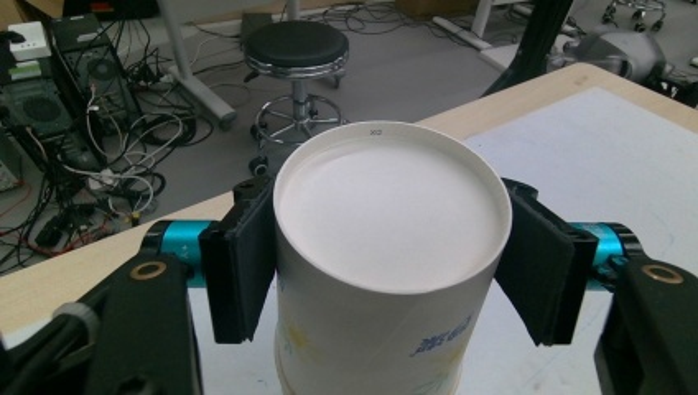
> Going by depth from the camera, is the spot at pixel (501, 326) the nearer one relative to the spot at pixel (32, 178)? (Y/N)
Y
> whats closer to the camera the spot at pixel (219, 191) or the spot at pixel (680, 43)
the spot at pixel (219, 191)
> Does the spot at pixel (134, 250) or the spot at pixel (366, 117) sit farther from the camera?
the spot at pixel (366, 117)
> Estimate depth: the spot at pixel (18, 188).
1.20 m
